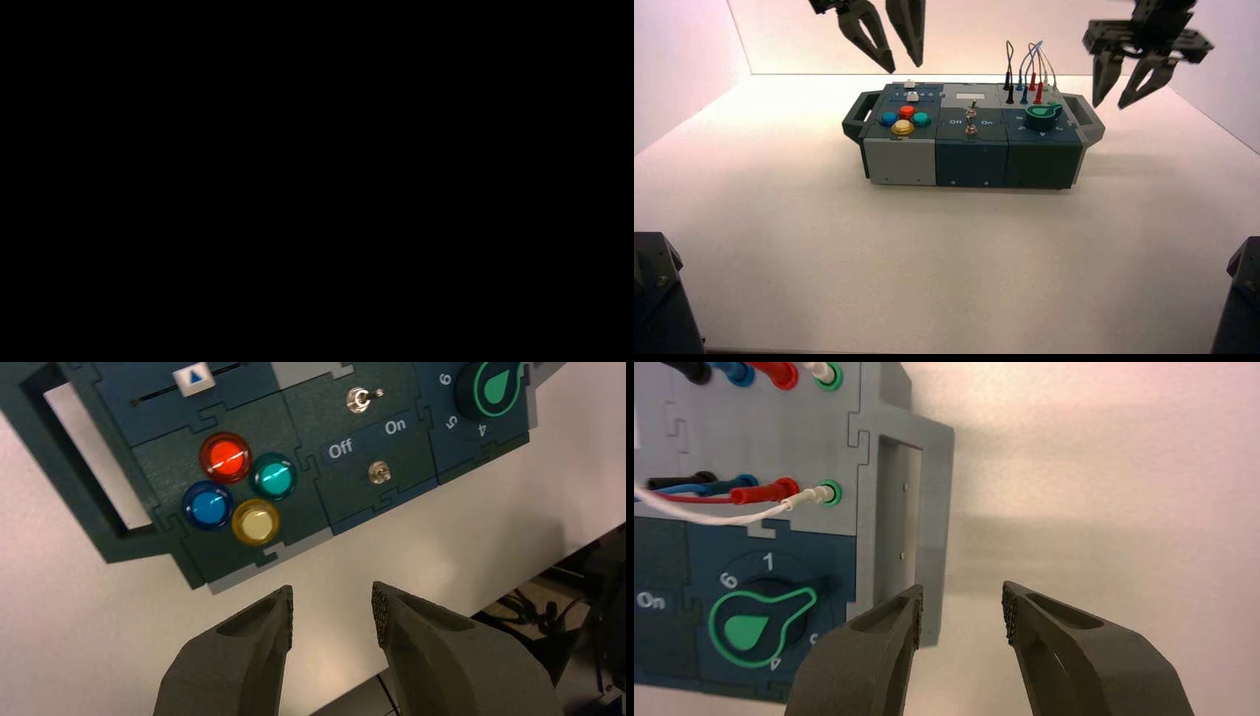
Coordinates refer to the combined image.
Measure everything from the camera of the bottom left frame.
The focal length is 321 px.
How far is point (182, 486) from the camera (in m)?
0.204
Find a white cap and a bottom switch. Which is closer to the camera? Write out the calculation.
White cap: pixel (195, 376), depth ≈ 17.7 cm
Bottom switch: pixel (379, 473), depth ≈ 24.1 cm
Comparison: 17.7 < 24.1
Answer: white cap
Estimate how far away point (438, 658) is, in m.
0.084
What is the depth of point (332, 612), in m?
0.368
